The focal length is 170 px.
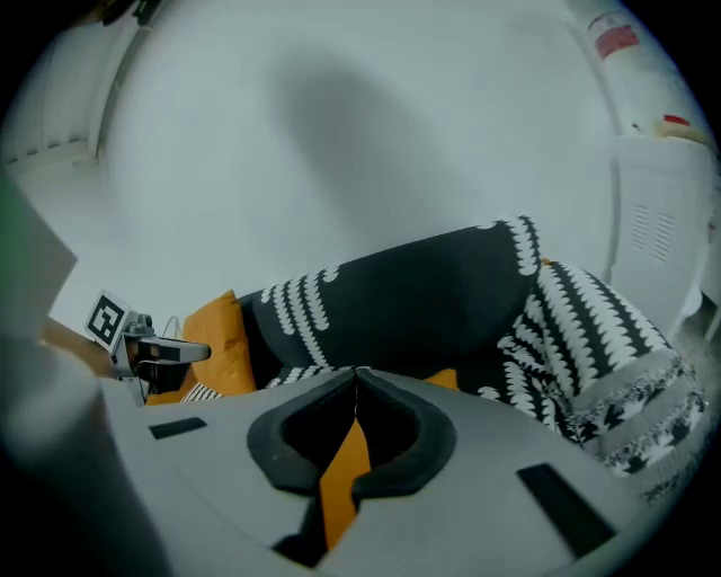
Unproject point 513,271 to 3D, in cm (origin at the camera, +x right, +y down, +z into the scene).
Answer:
(32.9, -2.8, 29.2)

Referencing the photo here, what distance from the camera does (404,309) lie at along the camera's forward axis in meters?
0.391

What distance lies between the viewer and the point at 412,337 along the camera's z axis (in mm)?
403

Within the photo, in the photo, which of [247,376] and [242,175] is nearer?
[242,175]

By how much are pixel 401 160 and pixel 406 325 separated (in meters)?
0.377

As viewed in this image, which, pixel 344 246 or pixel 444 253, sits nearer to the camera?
pixel 444 253

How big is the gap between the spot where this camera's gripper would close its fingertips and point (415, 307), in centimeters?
30.7

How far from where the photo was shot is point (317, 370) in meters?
0.547

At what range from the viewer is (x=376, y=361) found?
18.09 inches

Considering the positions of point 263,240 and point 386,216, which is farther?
point 263,240

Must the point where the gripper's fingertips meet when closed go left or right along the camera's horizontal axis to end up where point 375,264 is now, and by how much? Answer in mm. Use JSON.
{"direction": "right", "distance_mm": 46}

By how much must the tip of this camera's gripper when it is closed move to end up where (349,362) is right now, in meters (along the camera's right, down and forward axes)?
(-0.022, 0.184, 0.384)

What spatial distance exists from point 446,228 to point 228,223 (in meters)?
0.667

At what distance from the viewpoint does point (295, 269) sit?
0.513 metres

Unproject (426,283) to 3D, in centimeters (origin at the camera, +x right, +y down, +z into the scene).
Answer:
(14.9, -0.2, 36.4)

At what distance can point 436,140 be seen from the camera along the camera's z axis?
28.0cm

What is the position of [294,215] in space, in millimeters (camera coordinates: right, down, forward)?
(-175, -186, 429)

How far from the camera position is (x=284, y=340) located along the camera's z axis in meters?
0.545

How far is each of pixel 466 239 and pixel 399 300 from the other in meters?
0.204

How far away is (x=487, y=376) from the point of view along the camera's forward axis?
11.99 inches

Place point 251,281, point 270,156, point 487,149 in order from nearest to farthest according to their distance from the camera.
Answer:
1. point 487,149
2. point 270,156
3. point 251,281

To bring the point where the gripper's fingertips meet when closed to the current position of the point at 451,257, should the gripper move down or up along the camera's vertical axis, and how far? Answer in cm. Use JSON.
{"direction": "up", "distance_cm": 11.1}

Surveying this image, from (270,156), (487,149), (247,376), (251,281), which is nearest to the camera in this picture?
(487,149)

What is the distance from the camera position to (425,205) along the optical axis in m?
0.354

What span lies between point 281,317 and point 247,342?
0.165 meters

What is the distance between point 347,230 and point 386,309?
0.721ft

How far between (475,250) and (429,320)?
0.613ft
